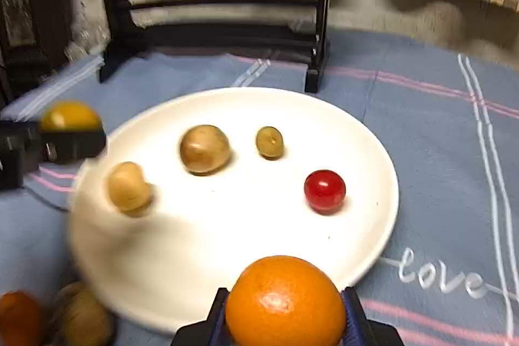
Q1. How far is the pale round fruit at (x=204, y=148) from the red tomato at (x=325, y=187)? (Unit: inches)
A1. Roughly 4.2 inches in a straight line.

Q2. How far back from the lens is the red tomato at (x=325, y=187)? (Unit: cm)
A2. Estimated at 23.9 centimetres.

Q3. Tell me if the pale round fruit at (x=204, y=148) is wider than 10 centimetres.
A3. No

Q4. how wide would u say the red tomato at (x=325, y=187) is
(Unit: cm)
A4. Maybe 3.0 centimetres.

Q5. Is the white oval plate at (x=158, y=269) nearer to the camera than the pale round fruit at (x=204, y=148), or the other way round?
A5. Pretty sure it's the white oval plate.

